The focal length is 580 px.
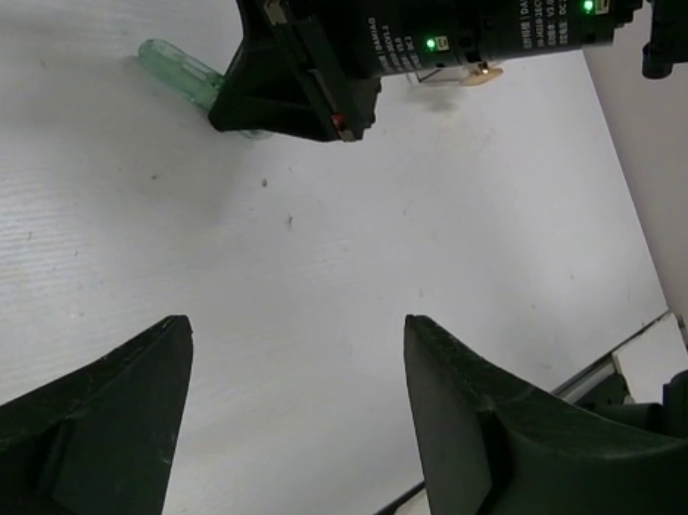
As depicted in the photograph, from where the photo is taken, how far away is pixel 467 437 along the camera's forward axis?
86mm

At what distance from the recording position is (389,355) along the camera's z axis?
0.38m

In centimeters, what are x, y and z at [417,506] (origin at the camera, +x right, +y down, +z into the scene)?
(4.6, 15.7, 36.1)

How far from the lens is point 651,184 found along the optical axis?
2.404ft

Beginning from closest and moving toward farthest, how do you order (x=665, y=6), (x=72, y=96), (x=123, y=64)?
(x=665, y=6), (x=72, y=96), (x=123, y=64)

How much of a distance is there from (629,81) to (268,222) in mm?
591

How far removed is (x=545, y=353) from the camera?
51.2cm

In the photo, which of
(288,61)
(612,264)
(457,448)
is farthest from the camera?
(612,264)

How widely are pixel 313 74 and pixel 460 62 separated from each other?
0.06 m

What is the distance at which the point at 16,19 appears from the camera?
266mm

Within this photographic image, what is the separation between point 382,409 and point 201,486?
0.13 m

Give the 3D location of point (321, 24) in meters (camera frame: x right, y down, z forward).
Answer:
(-0.009, -0.091, 0.226)

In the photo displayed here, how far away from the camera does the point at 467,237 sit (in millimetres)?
474

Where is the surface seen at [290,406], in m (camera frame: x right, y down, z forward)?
(-0.030, 0.083, 0.318)

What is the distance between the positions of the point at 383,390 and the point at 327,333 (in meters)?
0.06

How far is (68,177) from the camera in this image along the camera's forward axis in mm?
265

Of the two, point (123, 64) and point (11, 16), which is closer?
point (11, 16)

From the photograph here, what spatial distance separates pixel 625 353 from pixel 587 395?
0.353 feet

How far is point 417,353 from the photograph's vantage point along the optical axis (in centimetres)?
12.7

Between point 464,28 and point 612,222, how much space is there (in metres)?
0.53

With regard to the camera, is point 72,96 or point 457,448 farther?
point 72,96

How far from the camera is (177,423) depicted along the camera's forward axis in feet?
0.44

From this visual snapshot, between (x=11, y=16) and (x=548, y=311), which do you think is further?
(x=548, y=311)
